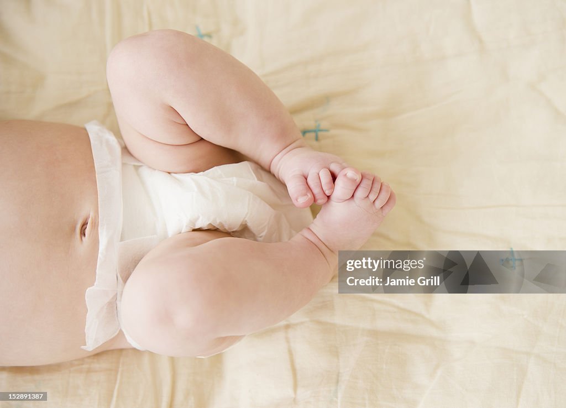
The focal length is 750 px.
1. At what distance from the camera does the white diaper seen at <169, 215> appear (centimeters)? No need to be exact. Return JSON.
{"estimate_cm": 58}
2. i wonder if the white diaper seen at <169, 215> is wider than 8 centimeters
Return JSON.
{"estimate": true}
